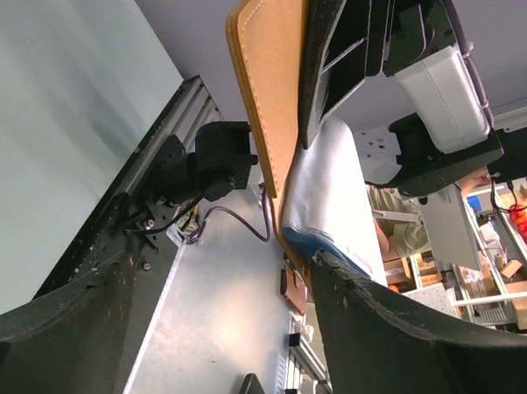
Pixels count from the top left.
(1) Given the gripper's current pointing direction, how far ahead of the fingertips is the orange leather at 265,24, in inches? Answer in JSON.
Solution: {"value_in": 1.4}
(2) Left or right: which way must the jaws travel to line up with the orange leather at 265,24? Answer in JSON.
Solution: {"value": "right"}
